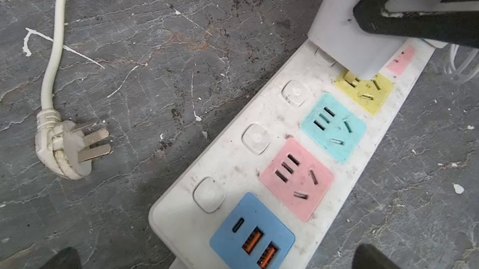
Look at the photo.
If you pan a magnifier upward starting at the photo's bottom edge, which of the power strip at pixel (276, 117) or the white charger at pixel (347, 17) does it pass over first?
The power strip.
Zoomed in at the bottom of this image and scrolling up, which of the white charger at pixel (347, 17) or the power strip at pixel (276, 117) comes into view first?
The power strip.
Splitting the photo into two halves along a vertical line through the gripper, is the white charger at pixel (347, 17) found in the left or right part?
Right.
